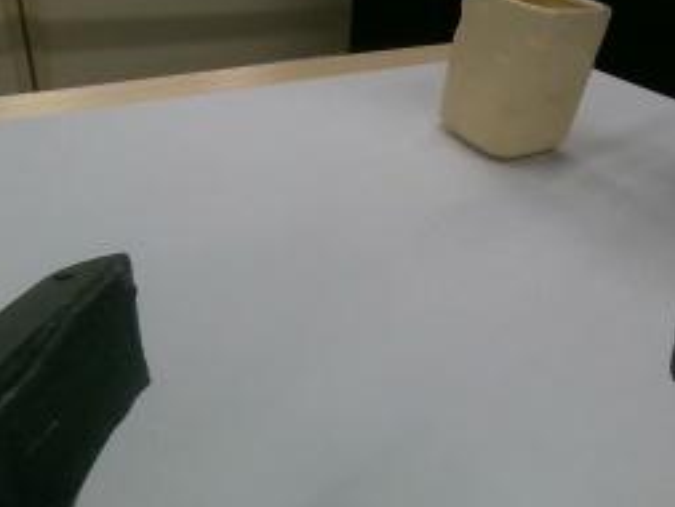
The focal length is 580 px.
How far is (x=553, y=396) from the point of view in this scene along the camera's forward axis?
23.7 cm

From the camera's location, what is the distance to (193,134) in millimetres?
396

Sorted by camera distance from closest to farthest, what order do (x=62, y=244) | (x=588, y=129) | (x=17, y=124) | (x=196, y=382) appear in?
(x=196, y=382) → (x=62, y=244) → (x=17, y=124) → (x=588, y=129)

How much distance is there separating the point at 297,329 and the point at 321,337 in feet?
0.037

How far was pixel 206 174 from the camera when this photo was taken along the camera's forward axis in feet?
1.159

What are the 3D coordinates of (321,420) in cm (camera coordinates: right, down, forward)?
(-0.6, 6.1, 21.5)

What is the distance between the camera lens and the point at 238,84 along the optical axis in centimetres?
54.0

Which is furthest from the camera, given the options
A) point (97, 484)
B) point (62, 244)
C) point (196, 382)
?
point (62, 244)

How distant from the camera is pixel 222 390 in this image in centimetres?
22.1

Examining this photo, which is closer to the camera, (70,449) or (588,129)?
(70,449)

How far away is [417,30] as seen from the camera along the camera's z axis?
1318mm

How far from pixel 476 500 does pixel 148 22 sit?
1.528 metres

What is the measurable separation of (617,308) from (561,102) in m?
0.176

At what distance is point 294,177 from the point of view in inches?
14.24

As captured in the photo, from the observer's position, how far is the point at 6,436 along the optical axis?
62 mm

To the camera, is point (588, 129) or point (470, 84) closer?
point (470, 84)

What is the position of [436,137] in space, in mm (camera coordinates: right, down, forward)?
(75, -89, 438)

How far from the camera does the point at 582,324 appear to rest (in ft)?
0.910

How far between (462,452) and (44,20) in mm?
1467

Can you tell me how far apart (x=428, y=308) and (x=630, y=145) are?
30.3 centimetres

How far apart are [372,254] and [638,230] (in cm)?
18.0

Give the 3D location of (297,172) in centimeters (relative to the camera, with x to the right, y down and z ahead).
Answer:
(-2.5, -5.2, 36.8)

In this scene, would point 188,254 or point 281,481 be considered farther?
point 188,254
